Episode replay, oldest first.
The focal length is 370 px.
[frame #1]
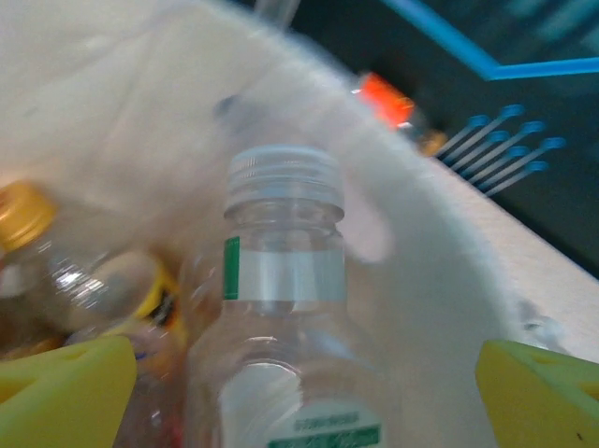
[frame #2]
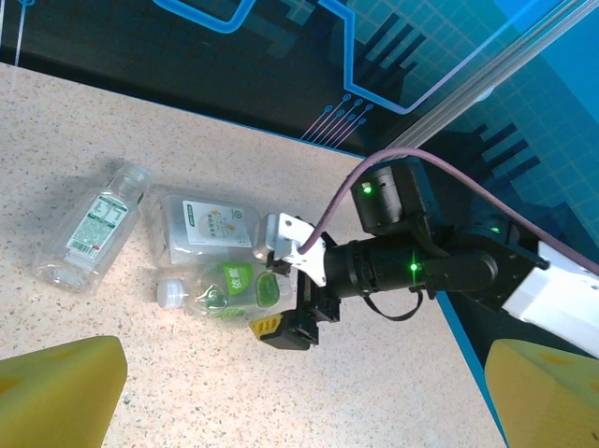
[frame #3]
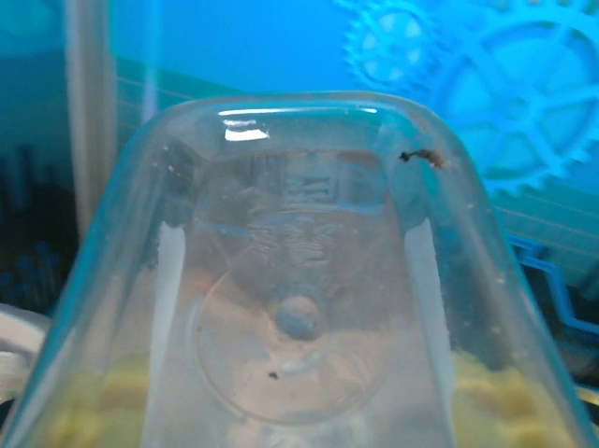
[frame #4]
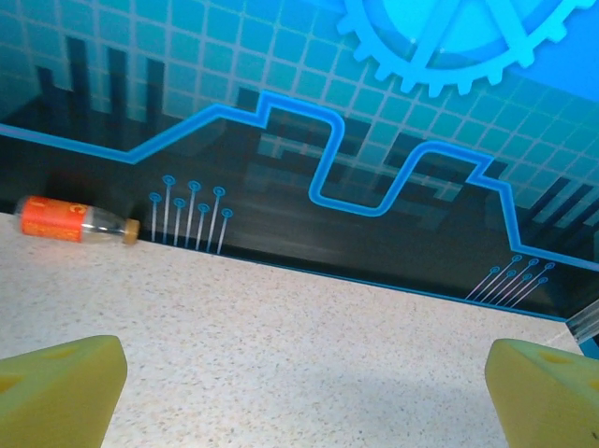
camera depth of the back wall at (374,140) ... 49.0 centimeters.
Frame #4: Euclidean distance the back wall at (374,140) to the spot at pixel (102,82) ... 34.8 centimeters.
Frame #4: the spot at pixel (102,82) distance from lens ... 43.4 centimeters.
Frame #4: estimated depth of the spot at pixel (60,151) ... 49.9 centimeters.
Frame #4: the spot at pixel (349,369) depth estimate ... 53.9 centimeters.
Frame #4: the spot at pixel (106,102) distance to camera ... 45.1 centimeters.
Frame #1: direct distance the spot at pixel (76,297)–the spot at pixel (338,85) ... 18.5 centimeters.
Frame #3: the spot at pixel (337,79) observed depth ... 52.3 centimeters.
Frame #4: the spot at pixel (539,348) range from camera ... 8.3 centimeters.
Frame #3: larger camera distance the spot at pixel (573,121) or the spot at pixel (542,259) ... The spot at pixel (542,259).
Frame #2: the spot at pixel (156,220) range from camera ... 43.6 centimeters.
